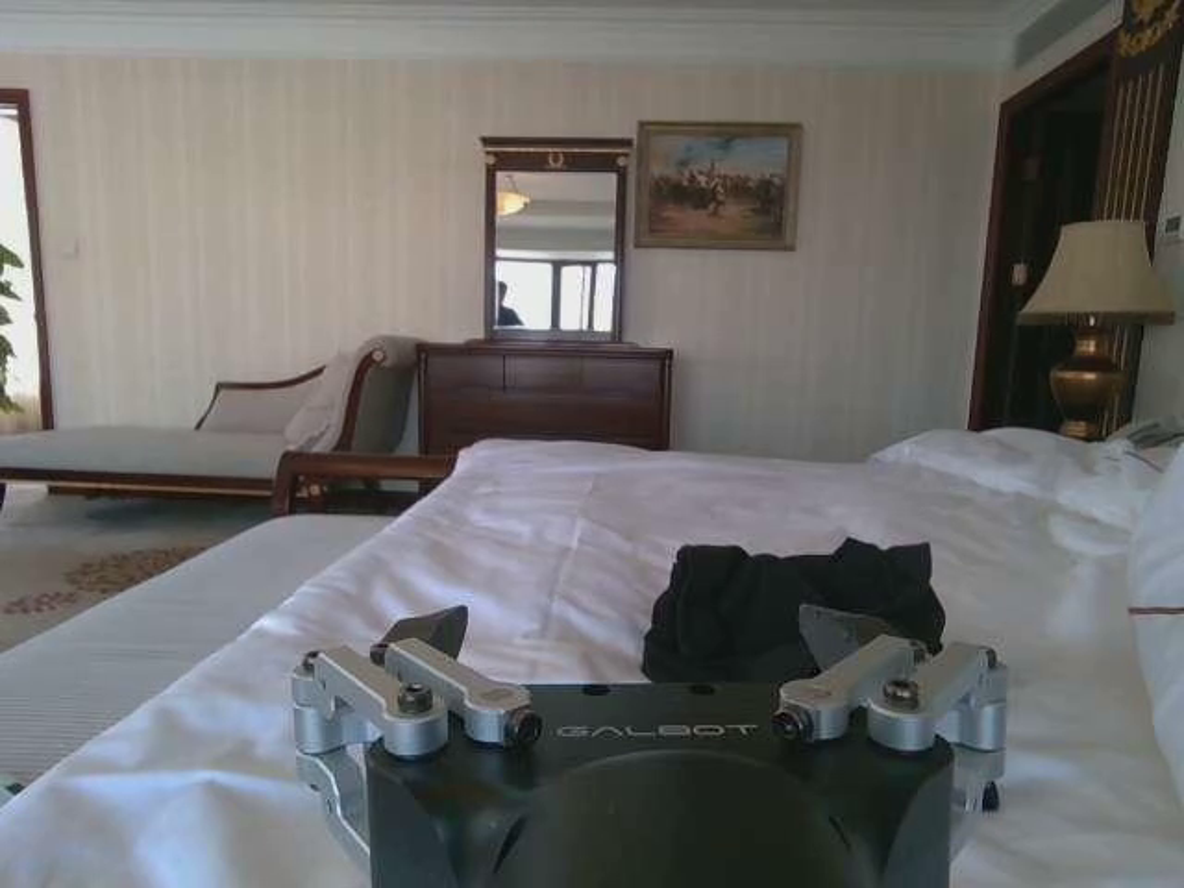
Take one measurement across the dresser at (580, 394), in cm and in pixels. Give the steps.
True size ≈ 111.3 cm
Opposite edges: (421, 398), (670, 392)
Apparent size = √((670 - 421)² + (398 - 392)²) = 249 px
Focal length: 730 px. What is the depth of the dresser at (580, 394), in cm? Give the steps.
Depth = focal length · true size / apparent size = 730 · 111.3 / 249 = 326.3 cm
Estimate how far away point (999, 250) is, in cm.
339.9
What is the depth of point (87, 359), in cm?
377.1
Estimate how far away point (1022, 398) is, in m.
3.45
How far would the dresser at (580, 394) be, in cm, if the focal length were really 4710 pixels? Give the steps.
Depth = focal length · true size / apparent size = 4710 · 111.3 / 249 = 2105.3 cm
